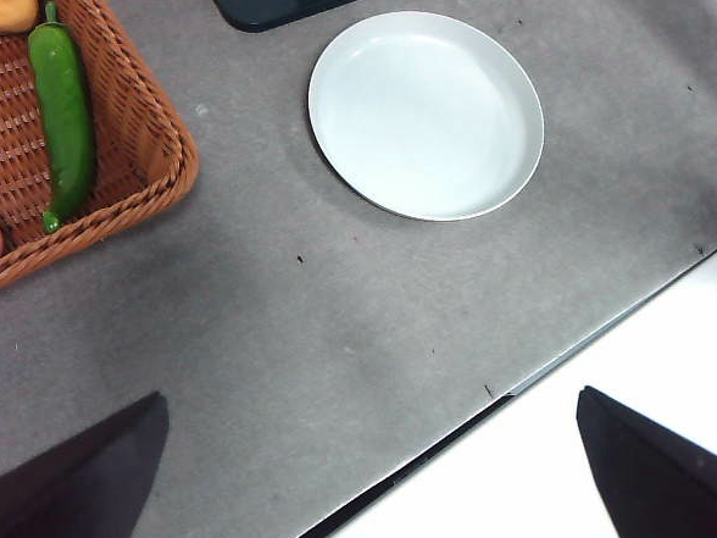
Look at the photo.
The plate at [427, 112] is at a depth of seventeen inches.
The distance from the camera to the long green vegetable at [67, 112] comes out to fourteen inches.
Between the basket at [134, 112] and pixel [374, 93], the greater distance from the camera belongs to pixel [374, 93].
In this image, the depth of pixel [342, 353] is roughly fifteen inches.
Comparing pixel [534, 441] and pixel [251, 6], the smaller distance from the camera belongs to pixel [534, 441].
